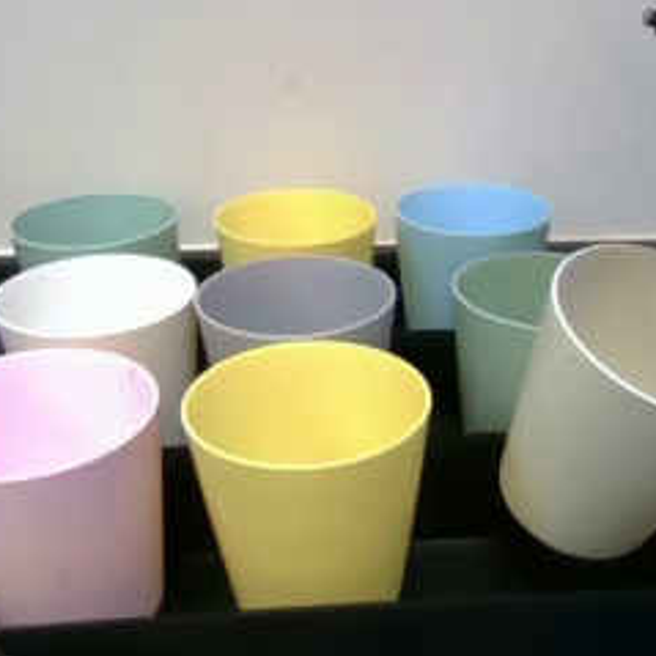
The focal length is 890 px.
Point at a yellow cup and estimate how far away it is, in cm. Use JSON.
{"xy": [303, 410], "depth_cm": 29.4}
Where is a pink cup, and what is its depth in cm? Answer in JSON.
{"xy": [28, 432], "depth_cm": 29.0}
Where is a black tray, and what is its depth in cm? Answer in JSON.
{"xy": [511, 613], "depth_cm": 26.6}
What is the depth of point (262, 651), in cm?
26.5
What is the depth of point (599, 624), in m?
0.27
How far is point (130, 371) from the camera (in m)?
0.28
